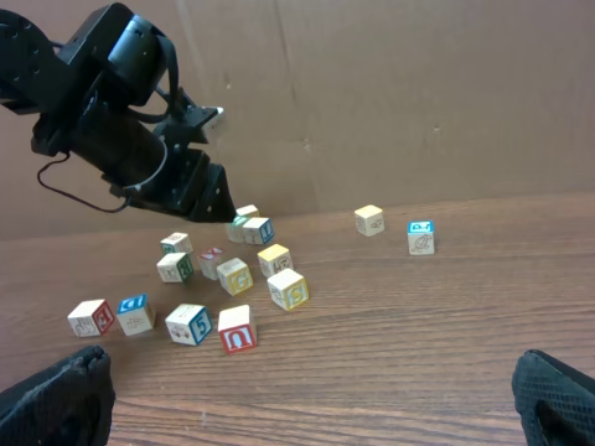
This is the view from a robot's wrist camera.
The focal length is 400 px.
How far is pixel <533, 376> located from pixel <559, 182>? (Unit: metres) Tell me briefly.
Straight-line distance, pixel <533, 376> to pixel <559, 182>: 0.568 metres.
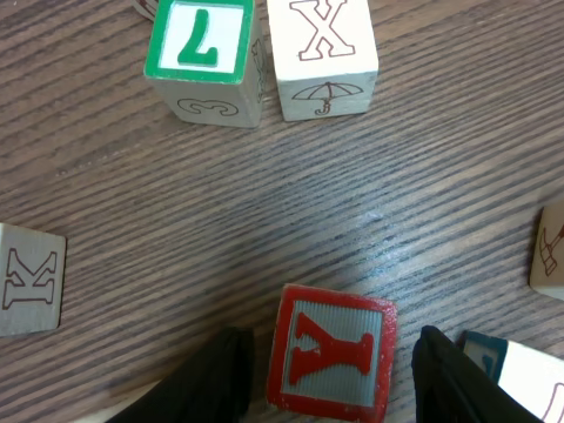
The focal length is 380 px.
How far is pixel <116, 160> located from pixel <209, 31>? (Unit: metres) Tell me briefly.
Straight-line distance, pixel <116, 160> to pixel <209, 31>: 0.060 metres.
